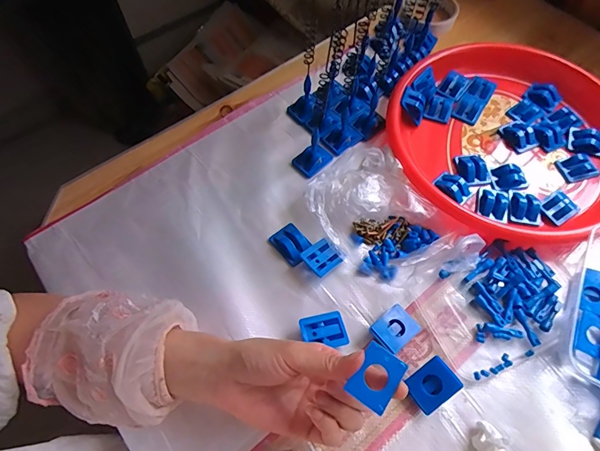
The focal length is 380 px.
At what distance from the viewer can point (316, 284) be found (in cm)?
40.6

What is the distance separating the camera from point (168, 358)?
12.27 inches

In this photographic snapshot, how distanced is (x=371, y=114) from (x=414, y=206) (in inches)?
5.80

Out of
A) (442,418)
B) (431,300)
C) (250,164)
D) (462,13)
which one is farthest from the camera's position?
(462,13)

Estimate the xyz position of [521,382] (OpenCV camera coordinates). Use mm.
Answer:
(213, 151, 365)

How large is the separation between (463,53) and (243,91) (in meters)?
0.32

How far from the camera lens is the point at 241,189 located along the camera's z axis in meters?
0.46

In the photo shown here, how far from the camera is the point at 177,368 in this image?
310mm

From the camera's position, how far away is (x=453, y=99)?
0.53m

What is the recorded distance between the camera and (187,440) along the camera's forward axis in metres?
0.34

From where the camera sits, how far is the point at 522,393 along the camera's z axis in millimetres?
359

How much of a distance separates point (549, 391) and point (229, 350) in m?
0.31

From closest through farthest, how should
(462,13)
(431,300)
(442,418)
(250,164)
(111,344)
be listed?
(111,344), (442,418), (431,300), (250,164), (462,13)

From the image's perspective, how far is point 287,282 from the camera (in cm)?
41.4

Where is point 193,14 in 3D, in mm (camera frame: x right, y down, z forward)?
(-329, -648, 1166)

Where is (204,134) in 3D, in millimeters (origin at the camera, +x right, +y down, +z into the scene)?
(-127, -120, 500)

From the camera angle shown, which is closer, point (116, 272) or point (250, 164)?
point (116, 272)

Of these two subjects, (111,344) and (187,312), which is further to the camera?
(187,312)

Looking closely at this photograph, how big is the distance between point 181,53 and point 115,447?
1116 millimetres

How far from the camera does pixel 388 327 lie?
0.37 meters

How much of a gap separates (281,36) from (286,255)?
850 millimetres

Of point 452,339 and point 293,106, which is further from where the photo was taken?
point 293,106

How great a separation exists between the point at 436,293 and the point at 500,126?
25.9 cm
